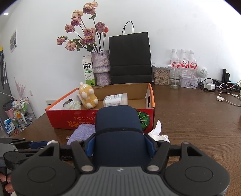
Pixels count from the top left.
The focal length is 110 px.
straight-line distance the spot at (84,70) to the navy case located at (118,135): 76.1 centimeters.
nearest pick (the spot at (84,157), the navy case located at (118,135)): The spot at (84,157).
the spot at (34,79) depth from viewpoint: 111.8 centimeters.
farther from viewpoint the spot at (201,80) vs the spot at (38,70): The spot at (38,70).
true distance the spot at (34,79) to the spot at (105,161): 158.0 centimeters.
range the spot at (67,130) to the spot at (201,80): 79.6 centimeters.
